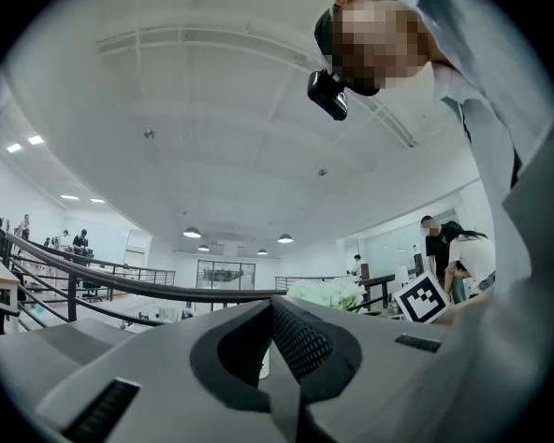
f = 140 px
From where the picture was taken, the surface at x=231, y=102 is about 6.3 feet away.
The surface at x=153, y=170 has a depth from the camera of 9.8 feet.
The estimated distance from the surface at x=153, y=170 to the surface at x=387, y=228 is 24.1 feet.
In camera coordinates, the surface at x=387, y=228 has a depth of 13.4 feet.
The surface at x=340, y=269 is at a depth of 14.2 feet.
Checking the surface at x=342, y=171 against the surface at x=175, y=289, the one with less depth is the surface at x=175, y=289.
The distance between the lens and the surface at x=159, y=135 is 7.1 feet.
